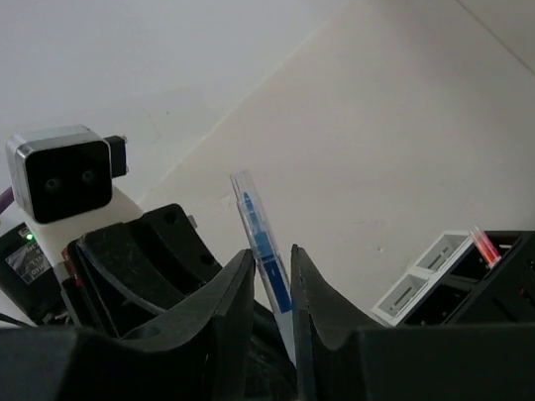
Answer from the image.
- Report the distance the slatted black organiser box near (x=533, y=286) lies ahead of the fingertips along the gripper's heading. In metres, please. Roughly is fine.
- The forward distance from the fingertips along the gripper's pointing direction to the slatted black organiser box near (x=533, y=286) is 0.13 metres.
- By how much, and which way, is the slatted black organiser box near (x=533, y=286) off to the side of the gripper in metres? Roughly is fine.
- The horizontal offset in the image from the tool tip to the slatted black organiser box near (x=533, y=286) is 0.29 metres right.
